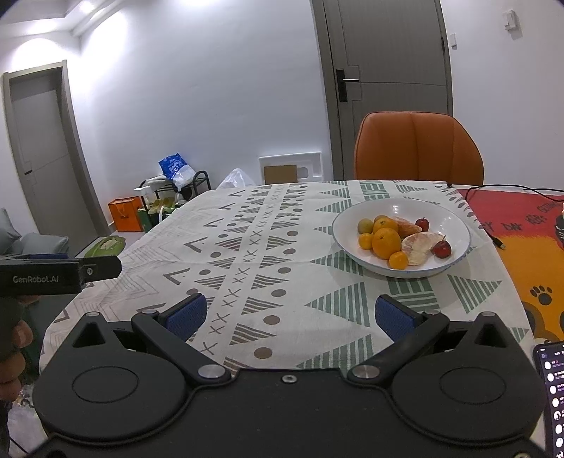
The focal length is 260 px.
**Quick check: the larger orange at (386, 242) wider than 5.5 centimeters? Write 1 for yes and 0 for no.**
0

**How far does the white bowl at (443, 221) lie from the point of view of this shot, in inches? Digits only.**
14.6

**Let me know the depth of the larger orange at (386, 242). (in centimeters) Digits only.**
33.0

